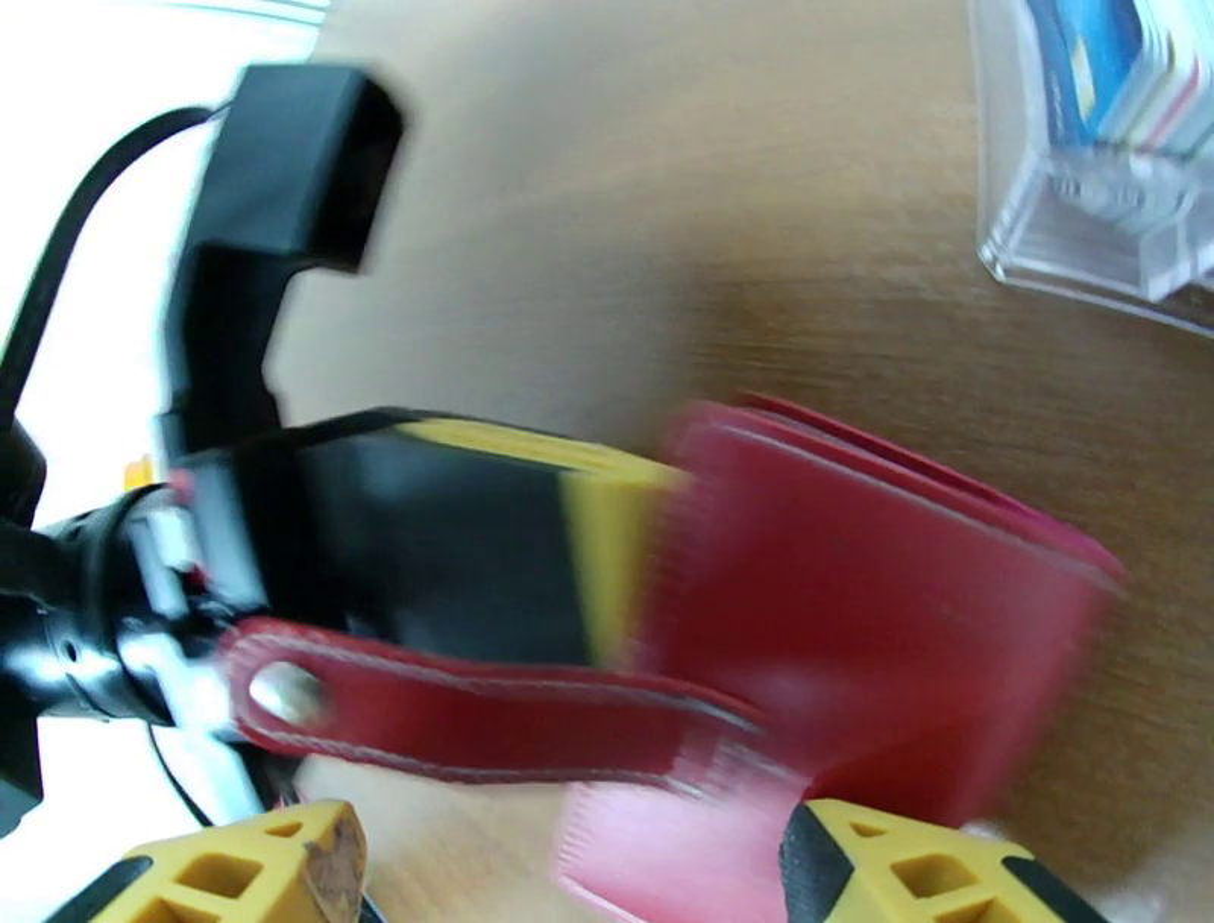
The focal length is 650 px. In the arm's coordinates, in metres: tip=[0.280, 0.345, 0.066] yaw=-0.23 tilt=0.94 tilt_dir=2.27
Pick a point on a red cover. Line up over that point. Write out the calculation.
Red cover: pixel (815, 536)
Where the gripper would land: (689, 785)
Error right in the image ≈ 0.023 m
Error up in the image ≈ 0.043 m
Image right, in the arm's axes = (cos(yaw), sin(yaw)) = (cos(-0.23), sin(-0.23)) = (0.974, -0.228)
Image up, in the arm's axes = (-sin(yaw), cos(yaw)) = (0.228, 0.974)
Move = error right * image right + error up * image up = 0.023 * (0.974, -0.228) + 0.043 * (0.228, 0.974) = (0.032, 0.037) m
Goal = tip + move = (0.280, 0.345) + (0.032, 0.037) = (0.312, 0.382) m
Distance to move = sqrt(0.032^2 + 0.037^2) = 0.049 m
Lined up to begin with (within 0.02 m)? 0.049 >= 0.02, so no
